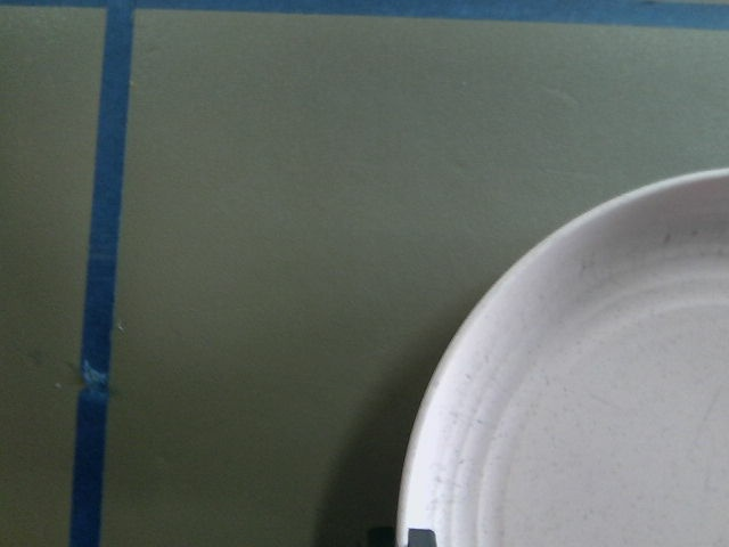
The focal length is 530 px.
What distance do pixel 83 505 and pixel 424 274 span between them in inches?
5.31

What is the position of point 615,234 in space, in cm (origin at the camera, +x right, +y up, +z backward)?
(7.6, 1.3, -16.1)

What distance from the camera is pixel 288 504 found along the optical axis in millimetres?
173

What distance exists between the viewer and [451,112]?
0.608 feet

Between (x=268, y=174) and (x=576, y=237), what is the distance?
10.2cm

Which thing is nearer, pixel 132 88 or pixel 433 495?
pixel 433 495

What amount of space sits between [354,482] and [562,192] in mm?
121

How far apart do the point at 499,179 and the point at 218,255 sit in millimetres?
100

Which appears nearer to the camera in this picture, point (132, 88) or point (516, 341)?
point (516, 341)

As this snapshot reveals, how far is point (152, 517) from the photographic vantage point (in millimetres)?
172

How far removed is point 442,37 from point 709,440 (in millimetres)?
162

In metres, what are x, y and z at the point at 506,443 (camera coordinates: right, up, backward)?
(0.044, -0.053, -0.167)

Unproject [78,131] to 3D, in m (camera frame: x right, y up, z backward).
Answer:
(-0.099, 0.050, -0.182)

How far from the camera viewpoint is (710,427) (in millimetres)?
170

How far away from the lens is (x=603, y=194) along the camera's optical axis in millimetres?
184

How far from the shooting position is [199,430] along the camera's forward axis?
0.572 feet

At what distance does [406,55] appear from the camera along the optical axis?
7.35 inches

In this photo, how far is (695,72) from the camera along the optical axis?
189 millimetres

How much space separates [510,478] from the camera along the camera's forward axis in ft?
0.546

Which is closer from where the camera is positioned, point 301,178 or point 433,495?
point 433,495
